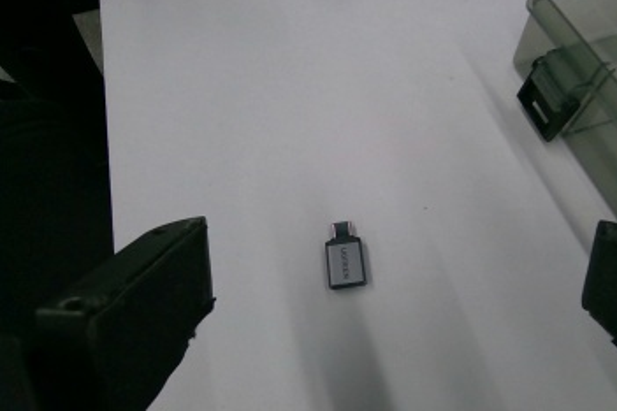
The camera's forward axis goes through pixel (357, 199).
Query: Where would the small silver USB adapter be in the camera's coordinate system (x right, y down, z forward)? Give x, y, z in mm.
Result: (-4, 24, 148)
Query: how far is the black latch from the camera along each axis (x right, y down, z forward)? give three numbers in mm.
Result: (78, -43, 155)
